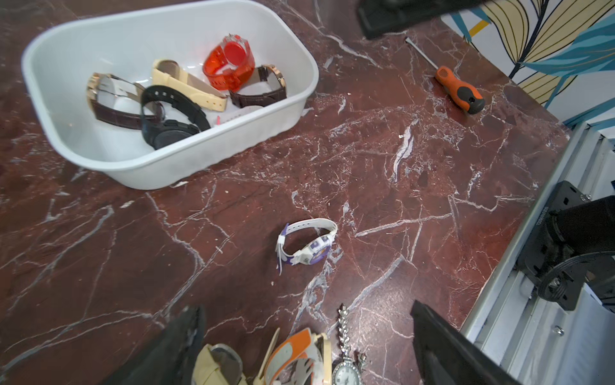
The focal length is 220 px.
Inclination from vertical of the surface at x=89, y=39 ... 10°
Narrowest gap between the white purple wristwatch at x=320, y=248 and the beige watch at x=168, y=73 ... 148 millimetres
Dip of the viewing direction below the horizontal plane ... 63°
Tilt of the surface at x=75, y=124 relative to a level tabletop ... 85°
